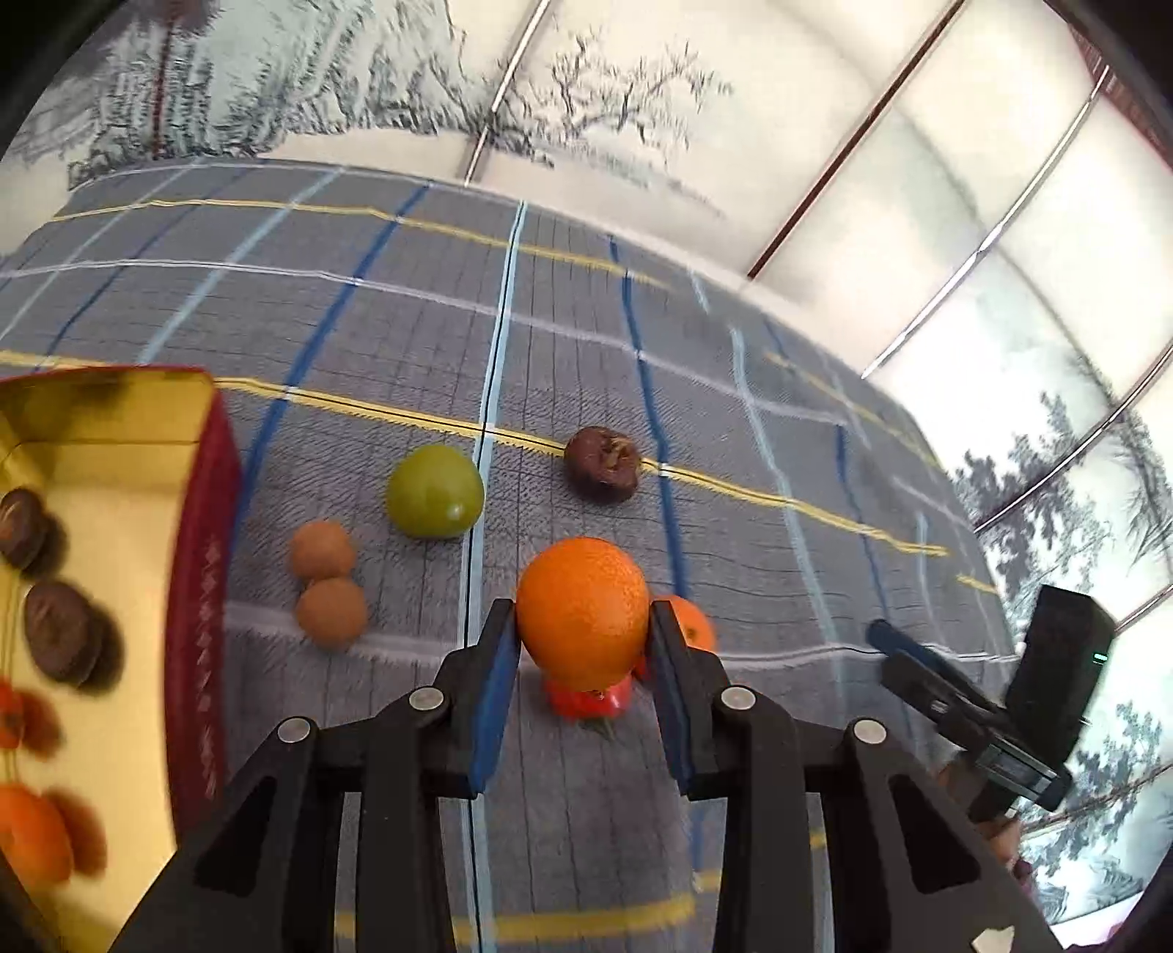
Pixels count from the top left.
Reading the picture upward from its lower edge, which comes last, the red fruit located at (608, 703) or the green fruit located at (433, 491)? The green fruit.
Would it be incorrect to say the large orange located at (580, 594) sits farther from the lens than the green fruit located at (433, 491)? Yes.
